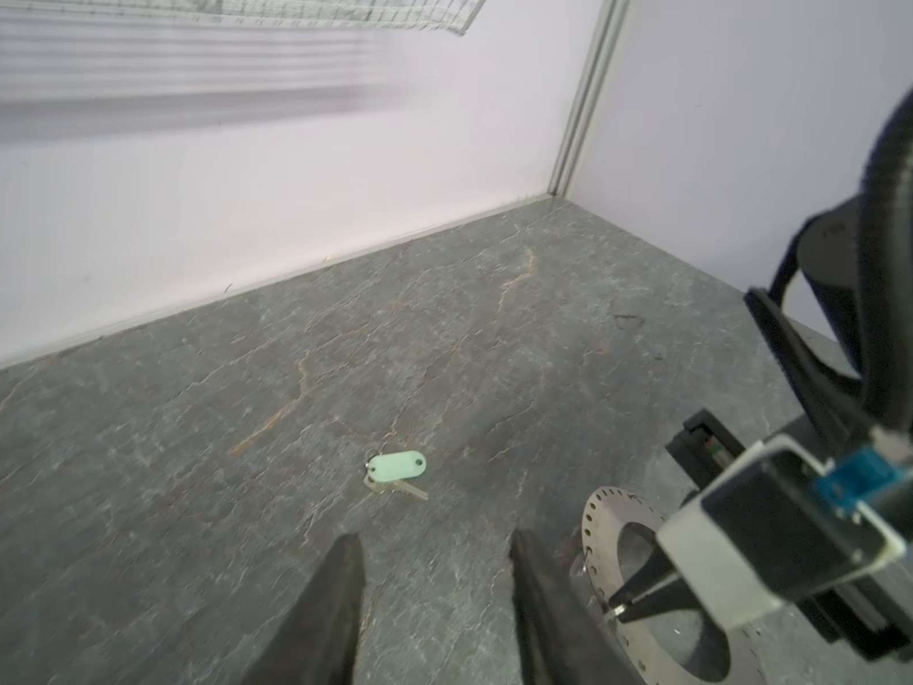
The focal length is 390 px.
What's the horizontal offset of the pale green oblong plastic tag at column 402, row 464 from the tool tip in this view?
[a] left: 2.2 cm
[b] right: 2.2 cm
a

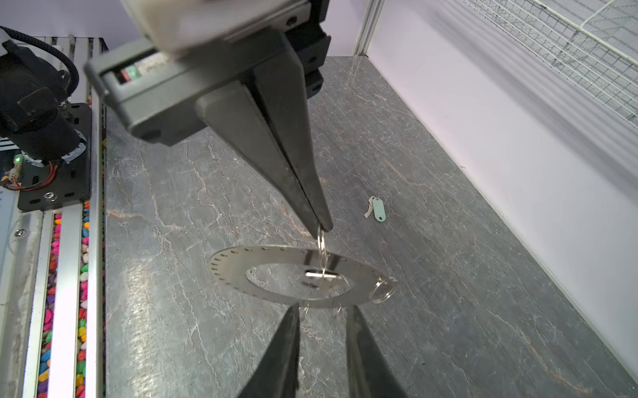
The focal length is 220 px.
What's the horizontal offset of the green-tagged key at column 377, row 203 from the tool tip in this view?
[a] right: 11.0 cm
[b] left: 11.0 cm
a

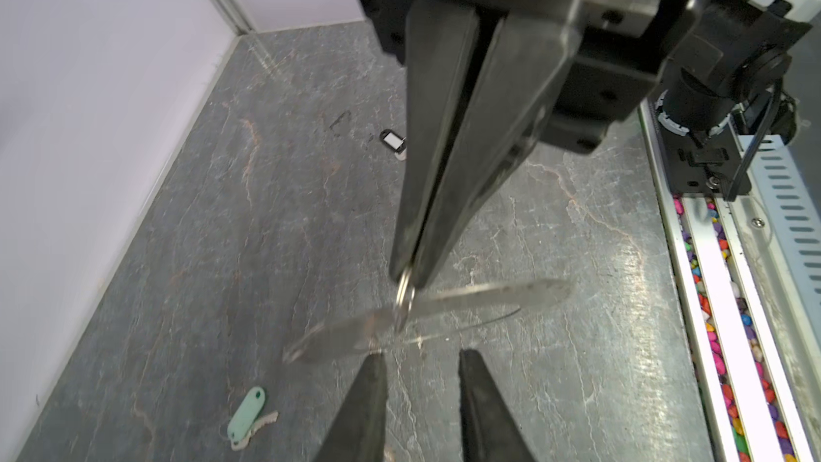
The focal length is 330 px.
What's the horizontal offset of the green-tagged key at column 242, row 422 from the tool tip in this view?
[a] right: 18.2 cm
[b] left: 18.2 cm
b

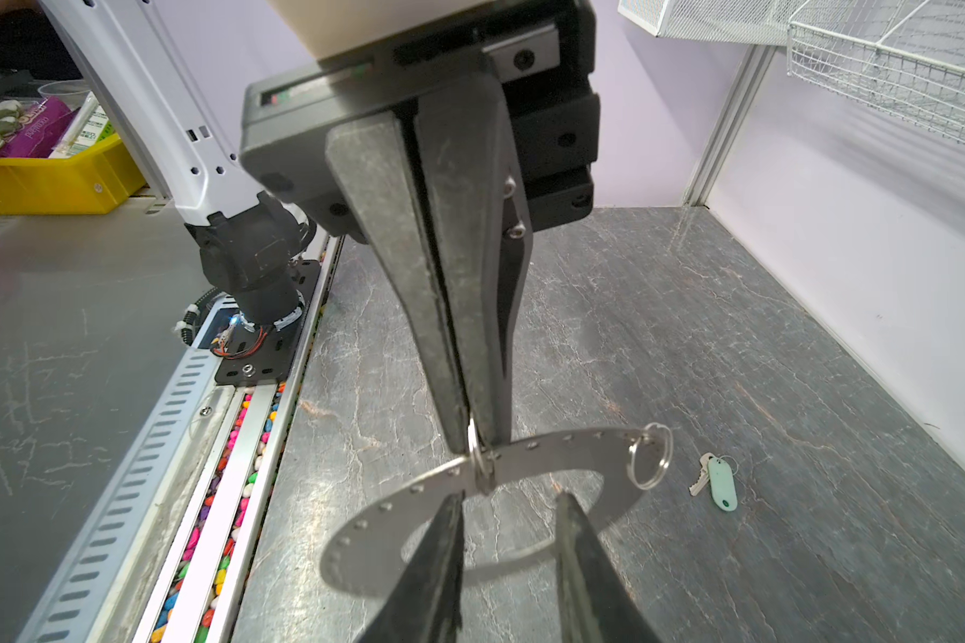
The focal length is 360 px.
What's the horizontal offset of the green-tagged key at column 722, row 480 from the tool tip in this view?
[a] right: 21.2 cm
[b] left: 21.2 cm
a

